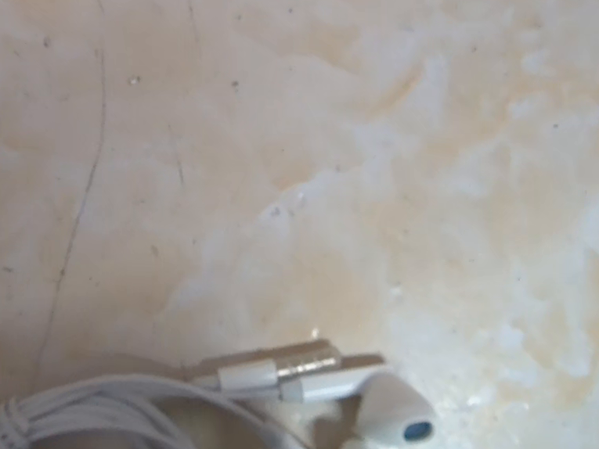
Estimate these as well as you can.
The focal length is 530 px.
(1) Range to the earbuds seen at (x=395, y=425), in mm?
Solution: Somewhere near 120 mm.
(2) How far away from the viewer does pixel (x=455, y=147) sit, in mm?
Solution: That's 133 mm.
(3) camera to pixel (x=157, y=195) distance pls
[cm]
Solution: Estimated at 11.2 cm.
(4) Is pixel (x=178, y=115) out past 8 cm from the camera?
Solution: Yes
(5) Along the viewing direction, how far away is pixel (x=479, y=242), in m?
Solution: Its depth is about 0.133 m.
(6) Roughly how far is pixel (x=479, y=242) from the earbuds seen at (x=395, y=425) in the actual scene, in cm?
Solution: About 4.4 cm, straight-line.
